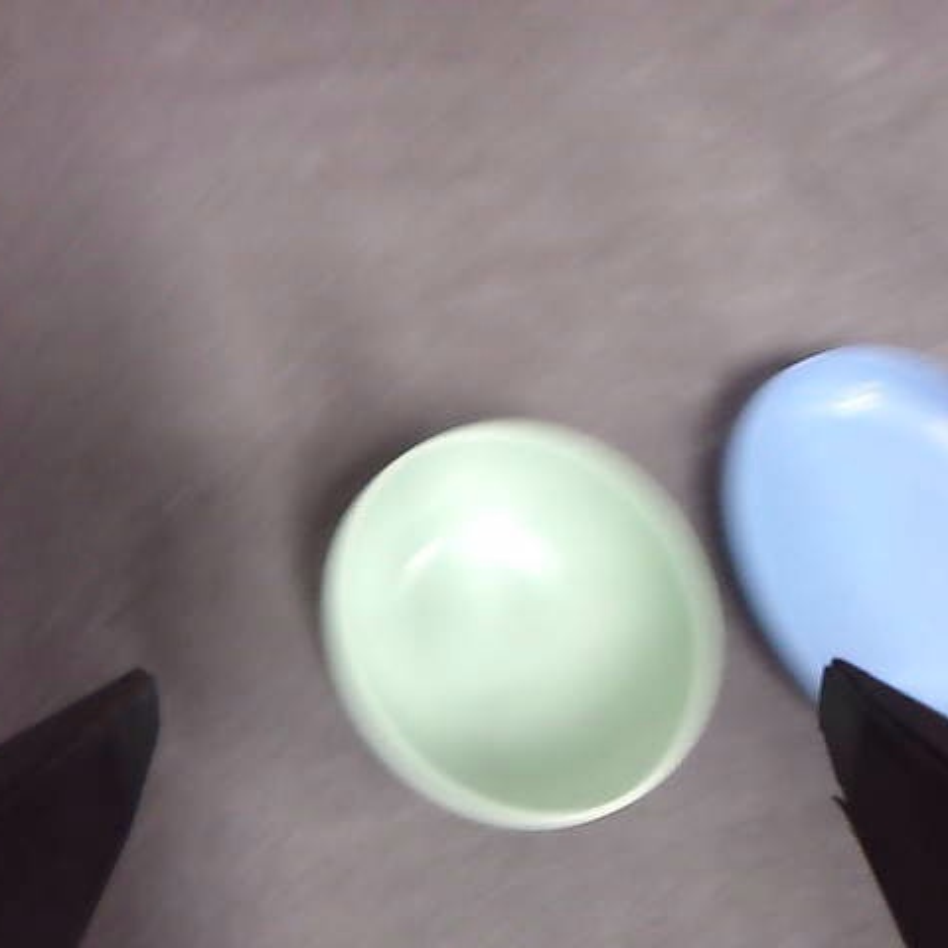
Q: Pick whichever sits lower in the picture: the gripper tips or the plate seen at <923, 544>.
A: the gripper tips
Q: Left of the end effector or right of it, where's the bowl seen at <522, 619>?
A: right
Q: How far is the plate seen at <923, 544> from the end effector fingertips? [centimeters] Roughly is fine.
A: 37
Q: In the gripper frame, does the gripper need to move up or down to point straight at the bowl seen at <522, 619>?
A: down
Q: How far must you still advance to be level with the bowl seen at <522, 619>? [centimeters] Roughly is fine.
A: 21
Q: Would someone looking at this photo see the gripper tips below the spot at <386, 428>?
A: yes
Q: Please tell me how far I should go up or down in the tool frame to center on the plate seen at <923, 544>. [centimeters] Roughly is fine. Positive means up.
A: -11
